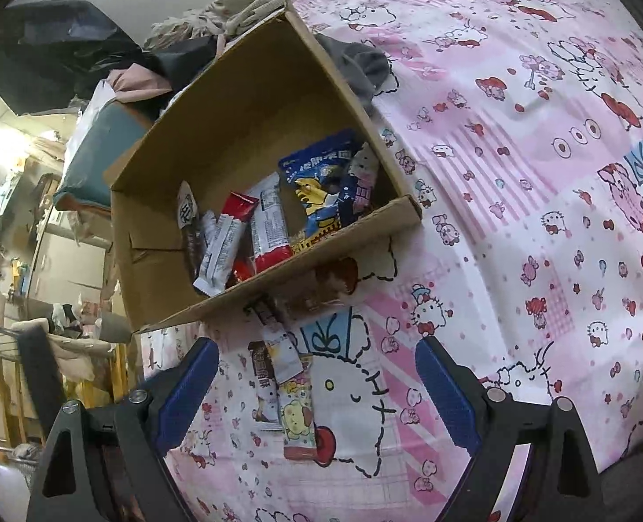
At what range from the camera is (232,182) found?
11.28 inches

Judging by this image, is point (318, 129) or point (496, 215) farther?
point (318, 129)

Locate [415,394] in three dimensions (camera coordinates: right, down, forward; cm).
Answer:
(6.6, 9.2, 16.4)

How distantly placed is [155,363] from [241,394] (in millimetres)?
188

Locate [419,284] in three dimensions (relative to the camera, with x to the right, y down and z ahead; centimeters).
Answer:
(7.1, 1.7, 18.9)

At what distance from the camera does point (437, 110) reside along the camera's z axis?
20.5cm

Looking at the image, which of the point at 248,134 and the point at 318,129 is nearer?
the point at 318,129

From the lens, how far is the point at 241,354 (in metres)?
0.258

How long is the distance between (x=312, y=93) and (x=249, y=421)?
0.338m

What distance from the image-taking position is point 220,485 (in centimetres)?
21.6

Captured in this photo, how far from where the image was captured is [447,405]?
0.250 feet

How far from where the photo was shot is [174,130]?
22.3cm

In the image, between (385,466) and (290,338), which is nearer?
(385,466)

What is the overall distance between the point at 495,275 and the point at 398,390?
10.4 cm

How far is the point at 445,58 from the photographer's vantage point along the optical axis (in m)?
0.205

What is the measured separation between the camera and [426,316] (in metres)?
0.178

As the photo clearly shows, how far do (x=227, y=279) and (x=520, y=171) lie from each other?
0.272 metres

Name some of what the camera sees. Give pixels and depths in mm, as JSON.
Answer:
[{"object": "brownish wrapper", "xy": [327, 281], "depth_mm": 230}, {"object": "blue bag", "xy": [319, 184], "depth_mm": 204}, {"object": "small dark packet", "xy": [358, 184], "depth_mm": 177}, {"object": "cardboard box", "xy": [181, 290], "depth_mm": 302}, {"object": "grey cloth", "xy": [363, 70], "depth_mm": 241}, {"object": "white label", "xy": [186, 207], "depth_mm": 303}]
